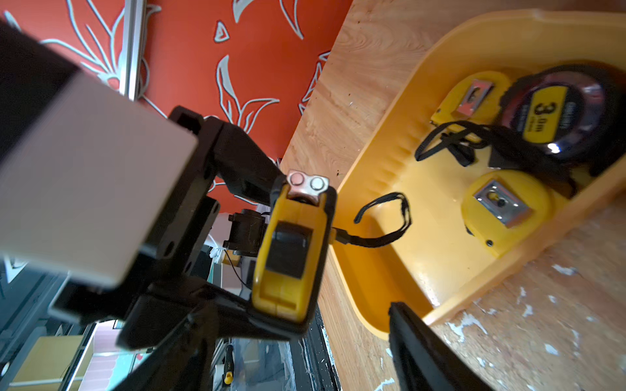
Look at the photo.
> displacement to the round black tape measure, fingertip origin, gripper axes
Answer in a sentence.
The gripper-frame move from the fingertips to the round black tape measure is 16.0 centimetres to the right, 7.0 centimetres up and 8.5 centimetres forward.
